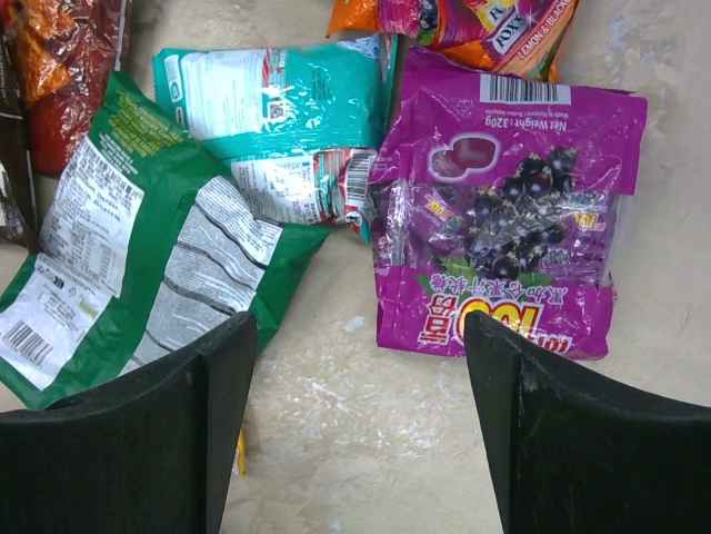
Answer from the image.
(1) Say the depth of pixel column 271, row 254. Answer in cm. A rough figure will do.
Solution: I'd estimate 25 centimetres.
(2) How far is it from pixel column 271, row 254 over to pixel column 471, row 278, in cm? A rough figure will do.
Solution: I'd say 12 centimetres.
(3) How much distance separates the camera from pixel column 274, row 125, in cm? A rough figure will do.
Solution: Depth: 27 centimetres.
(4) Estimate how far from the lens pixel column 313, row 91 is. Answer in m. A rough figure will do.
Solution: The camera is 0.27 metres from pixel column 313, row 91.
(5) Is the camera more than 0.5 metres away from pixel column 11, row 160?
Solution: No
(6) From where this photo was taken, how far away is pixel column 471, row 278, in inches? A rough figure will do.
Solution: I'd say 10 inches.
